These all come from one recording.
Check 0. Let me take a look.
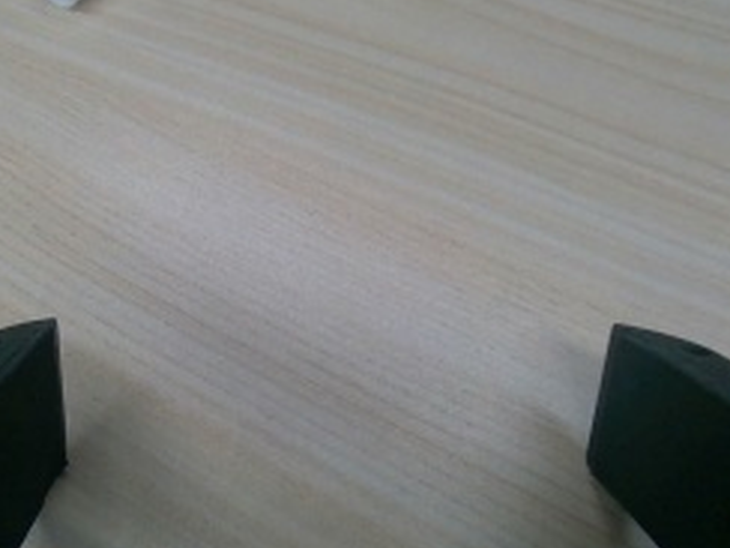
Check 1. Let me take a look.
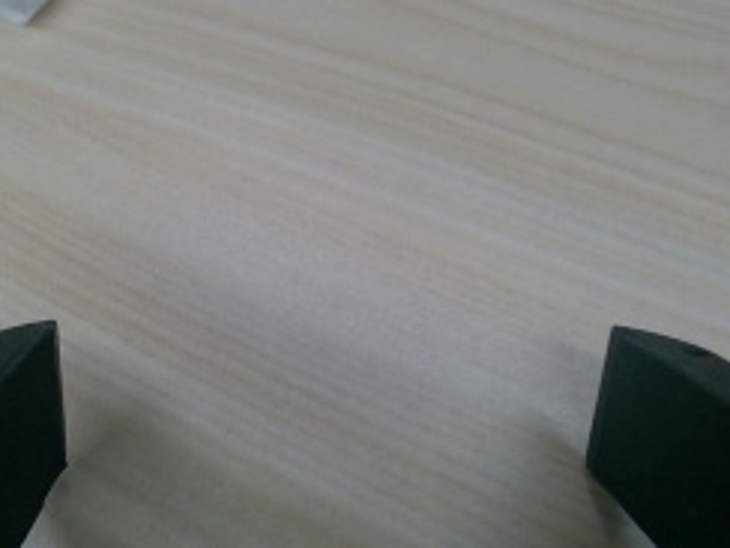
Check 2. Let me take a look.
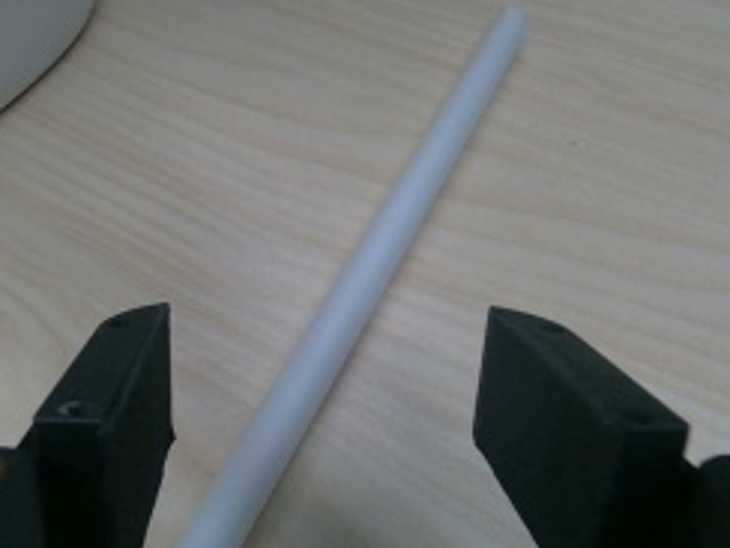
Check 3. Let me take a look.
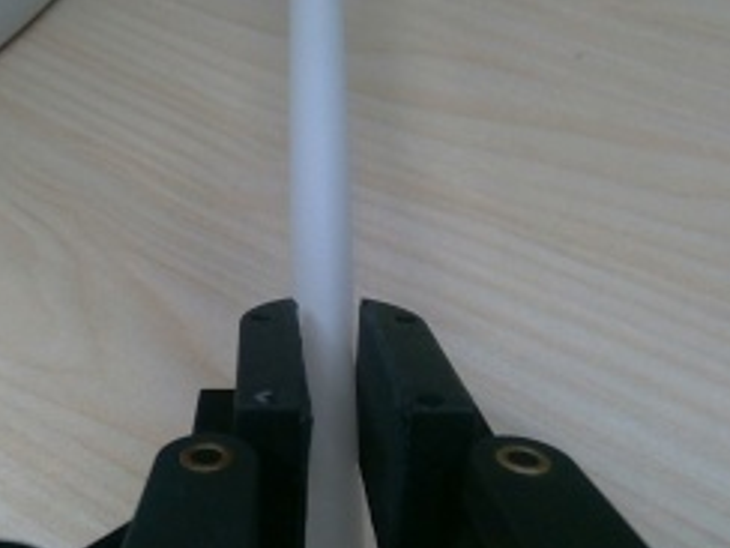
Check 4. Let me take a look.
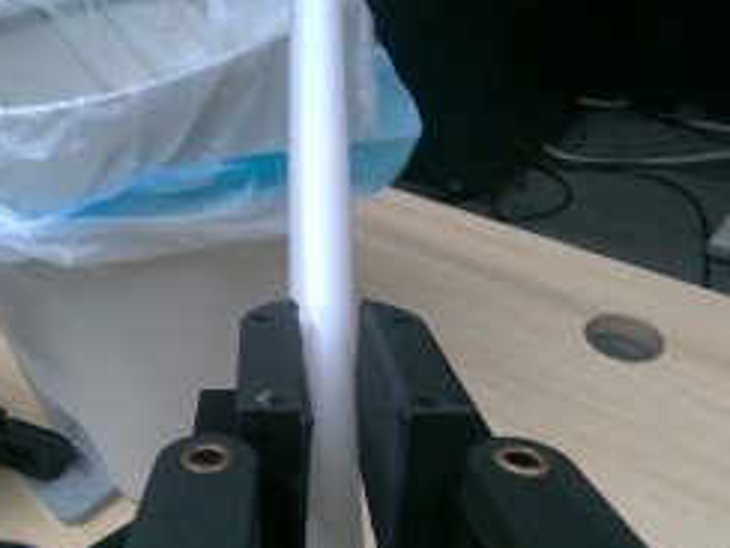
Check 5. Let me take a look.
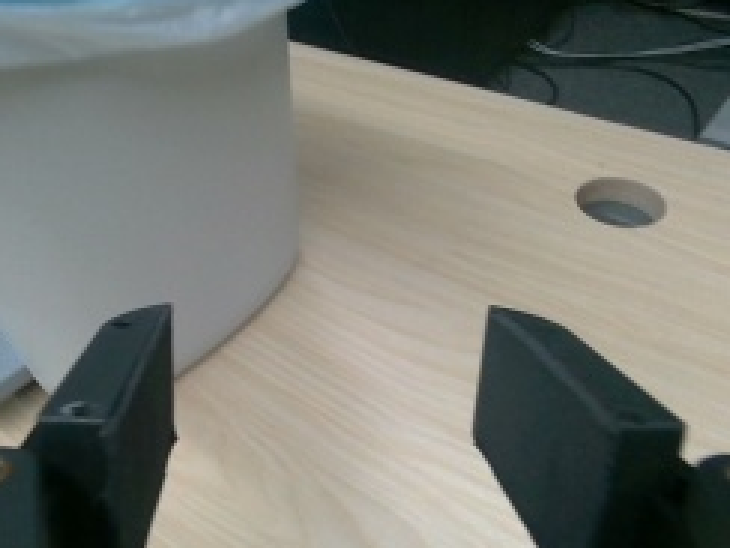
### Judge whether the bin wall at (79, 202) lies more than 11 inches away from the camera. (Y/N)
N

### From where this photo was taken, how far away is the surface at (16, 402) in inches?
12.0

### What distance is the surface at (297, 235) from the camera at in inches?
14.4

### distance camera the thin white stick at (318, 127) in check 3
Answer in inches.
5.2

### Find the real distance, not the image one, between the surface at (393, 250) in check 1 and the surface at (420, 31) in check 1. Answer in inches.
2.4

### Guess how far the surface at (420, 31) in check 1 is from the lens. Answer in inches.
6.1

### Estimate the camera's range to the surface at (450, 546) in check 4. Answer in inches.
3.1

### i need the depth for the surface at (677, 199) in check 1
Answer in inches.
5.4

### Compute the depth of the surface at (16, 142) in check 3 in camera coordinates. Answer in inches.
7.1

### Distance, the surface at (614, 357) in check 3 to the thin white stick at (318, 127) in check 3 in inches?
3.4

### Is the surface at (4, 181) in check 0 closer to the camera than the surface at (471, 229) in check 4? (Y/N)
Y

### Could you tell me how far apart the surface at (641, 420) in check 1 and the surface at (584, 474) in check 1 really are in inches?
1.1

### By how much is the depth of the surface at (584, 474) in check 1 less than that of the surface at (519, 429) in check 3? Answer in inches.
1.6

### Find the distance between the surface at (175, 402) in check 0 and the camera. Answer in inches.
4.0

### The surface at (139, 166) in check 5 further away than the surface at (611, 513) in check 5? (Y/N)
Y

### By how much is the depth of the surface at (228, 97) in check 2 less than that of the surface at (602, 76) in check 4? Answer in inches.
84.9

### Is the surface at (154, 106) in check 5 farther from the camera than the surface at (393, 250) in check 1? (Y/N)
Y

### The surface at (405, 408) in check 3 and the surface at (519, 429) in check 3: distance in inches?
3.1

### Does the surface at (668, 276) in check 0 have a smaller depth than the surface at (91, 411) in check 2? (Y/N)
N

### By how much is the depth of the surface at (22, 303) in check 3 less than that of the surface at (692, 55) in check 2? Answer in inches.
3.3

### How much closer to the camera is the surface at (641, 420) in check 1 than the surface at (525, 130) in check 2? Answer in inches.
5.0

